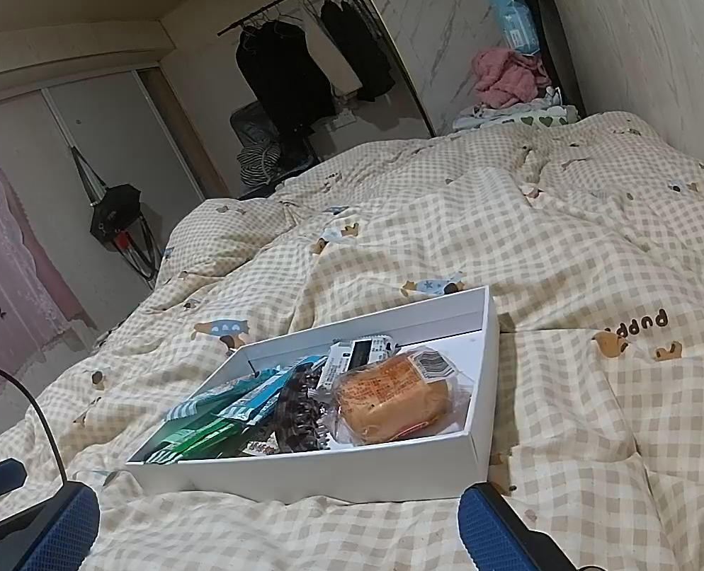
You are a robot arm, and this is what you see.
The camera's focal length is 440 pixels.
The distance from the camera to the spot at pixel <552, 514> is 16.3cm.
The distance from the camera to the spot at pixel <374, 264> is 46.3cm.
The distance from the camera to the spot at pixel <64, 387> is 55.8cm.
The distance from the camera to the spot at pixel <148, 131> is 245.2cm.
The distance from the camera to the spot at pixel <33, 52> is 150.9cm.
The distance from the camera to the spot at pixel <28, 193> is 157.3cm.
